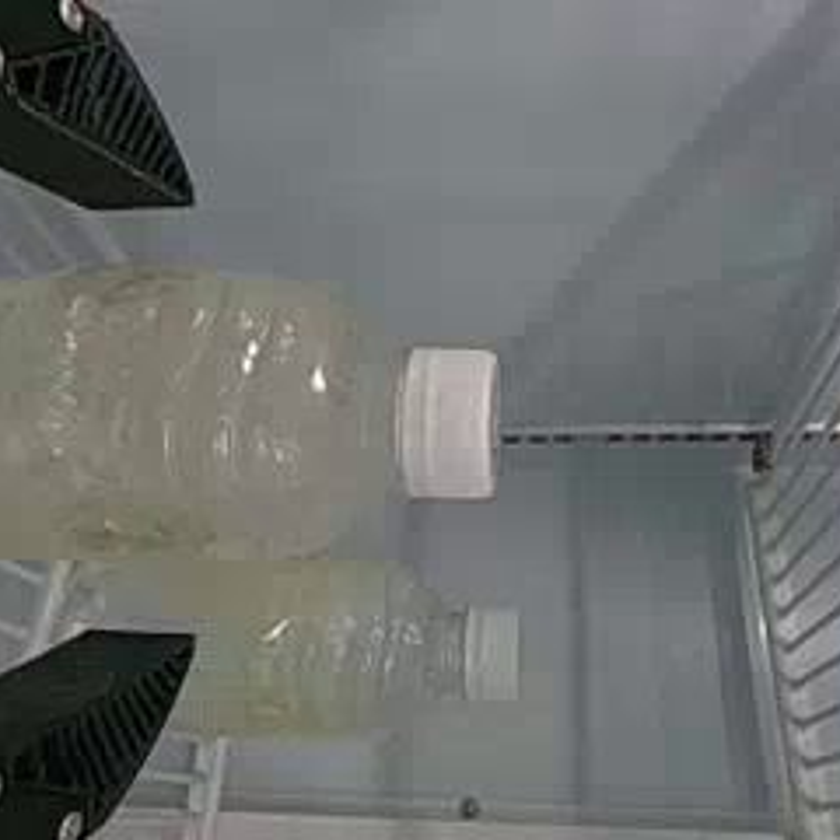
From the image, the width of the smooth white cap @ (446, 411) is estimated at 2 cm.
The longest measurement of the smooth white cap @ (446, 411) is around 3 cm.
Measured in 3D, the distance from the bottle @ (113, 411) to the smooth white cap @ (446, 411) is 6 cm.
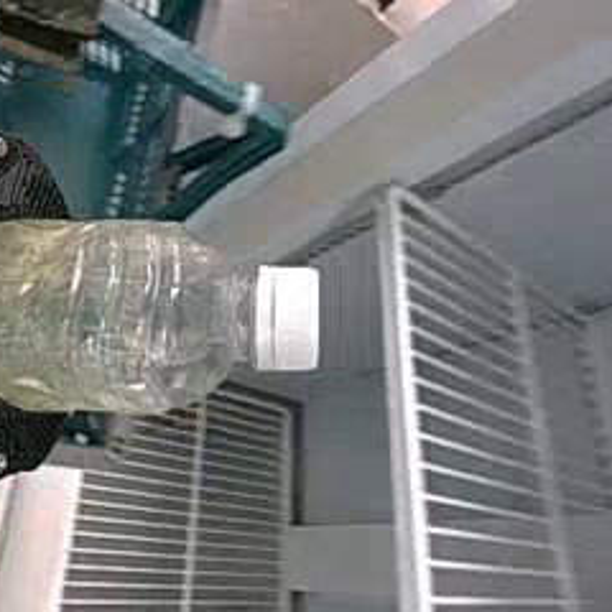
Measured in 3D, the distance from the smooth white cap @ (286, 286) to the bottle @ (59, 314) is 6 cm.
